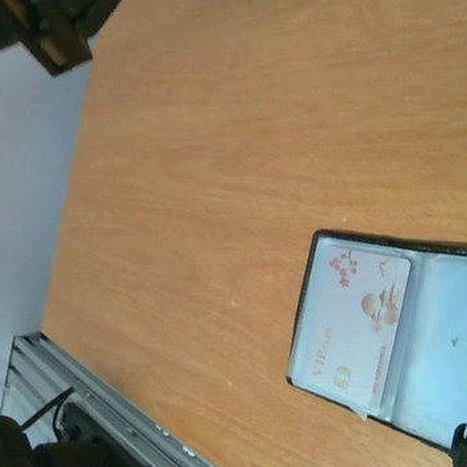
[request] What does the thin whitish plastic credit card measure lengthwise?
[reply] It's about 3.6 inches long.
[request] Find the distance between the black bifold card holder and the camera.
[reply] Somewhere near 10.6 inches.
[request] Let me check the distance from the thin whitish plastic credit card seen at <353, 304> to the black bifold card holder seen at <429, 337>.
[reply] The distance is about 2.0 inches.
